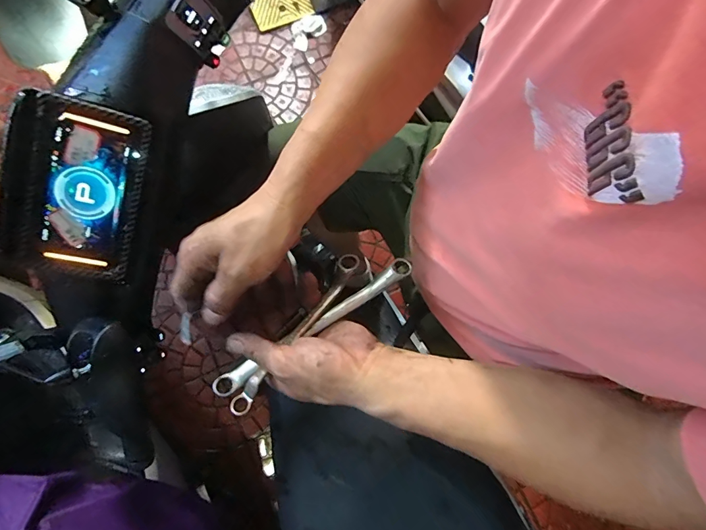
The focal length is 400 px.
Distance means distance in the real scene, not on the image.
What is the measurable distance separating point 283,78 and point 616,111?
1649 mm

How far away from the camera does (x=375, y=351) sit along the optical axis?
0.364 m

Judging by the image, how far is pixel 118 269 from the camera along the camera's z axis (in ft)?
1.307

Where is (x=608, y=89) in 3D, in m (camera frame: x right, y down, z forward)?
(0.119, -0.081, 0.192)

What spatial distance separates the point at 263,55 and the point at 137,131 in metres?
1.468

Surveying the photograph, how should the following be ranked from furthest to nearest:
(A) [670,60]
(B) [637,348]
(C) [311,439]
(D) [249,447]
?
(D) [249,447] → (C) [311,439] → (B) [637,348] → (A) [670,60]

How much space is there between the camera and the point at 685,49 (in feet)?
0.505

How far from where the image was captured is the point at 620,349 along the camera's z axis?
8.98 inches

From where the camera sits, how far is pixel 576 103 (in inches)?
8.27

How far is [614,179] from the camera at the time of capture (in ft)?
0.621

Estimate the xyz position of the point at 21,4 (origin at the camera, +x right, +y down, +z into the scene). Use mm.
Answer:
(-682, -534, 796)

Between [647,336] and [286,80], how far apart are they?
1680 millimetres

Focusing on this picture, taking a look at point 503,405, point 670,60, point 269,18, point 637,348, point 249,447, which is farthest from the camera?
point 269,18

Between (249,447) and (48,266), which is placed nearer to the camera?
(48,266)

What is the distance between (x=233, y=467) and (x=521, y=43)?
1.228 metres

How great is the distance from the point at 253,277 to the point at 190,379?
3.564 feet

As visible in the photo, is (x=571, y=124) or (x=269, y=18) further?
(x=269, y=18)

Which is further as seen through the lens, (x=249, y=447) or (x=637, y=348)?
(x=249, y=447)

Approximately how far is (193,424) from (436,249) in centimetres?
109.6

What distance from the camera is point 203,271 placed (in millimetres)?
344

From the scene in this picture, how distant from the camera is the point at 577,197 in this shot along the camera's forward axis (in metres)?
0.214

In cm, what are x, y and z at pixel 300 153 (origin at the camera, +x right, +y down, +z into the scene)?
(-4.5, -9.4, 34.0)

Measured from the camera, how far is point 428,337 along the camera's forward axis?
2.247 ft
